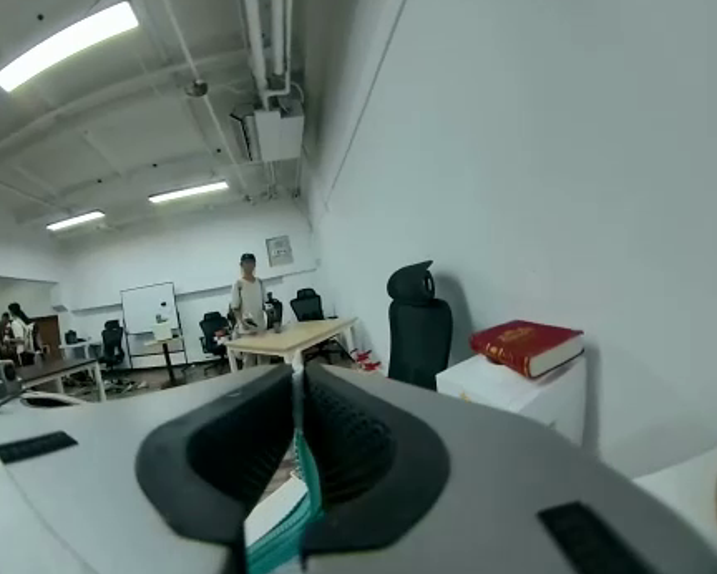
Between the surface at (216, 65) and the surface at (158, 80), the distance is 0.7m.
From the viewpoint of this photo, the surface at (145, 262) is 3.9m away.
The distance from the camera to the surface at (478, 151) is 0.7m.
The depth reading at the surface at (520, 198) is 0.7m.
